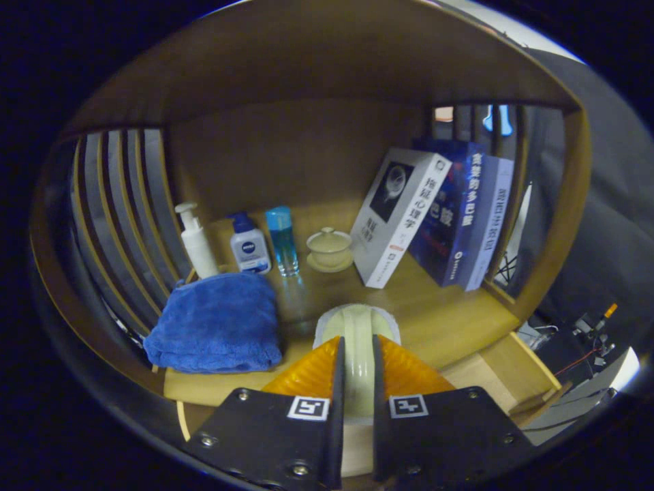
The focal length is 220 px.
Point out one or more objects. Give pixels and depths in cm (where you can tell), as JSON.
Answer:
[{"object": "lidded tea bowl", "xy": [328, 249], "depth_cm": 36.9}, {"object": "wooden countertop", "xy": [444, 320], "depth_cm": 26.8}, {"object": "clear blue bottle", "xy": [281, 239]}, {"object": "folded blue towel", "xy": [216, 324], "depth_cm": 22.7}, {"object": "white pump bottle", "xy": [198, 241], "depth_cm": 34.0}, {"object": "pale cup", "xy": [357, 340]}]

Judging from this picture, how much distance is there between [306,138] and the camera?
1.214ft

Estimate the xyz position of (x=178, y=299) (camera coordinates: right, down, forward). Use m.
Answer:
(-0.225, 0.085, 0.269)

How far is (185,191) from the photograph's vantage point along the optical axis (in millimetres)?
366

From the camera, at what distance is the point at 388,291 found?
34.3 cm

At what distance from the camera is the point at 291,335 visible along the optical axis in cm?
27.8

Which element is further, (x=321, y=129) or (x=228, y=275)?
(x=321, y=129)

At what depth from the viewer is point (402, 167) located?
0.33 metres

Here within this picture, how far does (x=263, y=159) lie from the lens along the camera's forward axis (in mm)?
375

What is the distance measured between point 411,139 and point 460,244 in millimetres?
280

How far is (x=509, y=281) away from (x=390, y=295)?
41.97 inches

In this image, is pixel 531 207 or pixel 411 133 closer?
pixel 411 133

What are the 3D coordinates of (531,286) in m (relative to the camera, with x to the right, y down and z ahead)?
(0.282, 0.064, 0.210)

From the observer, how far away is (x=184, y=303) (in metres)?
0.26

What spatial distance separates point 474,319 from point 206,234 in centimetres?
51.6

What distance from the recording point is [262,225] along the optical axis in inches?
17.06

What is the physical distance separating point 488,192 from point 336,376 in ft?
0.99

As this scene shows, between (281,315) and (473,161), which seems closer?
(473,161)
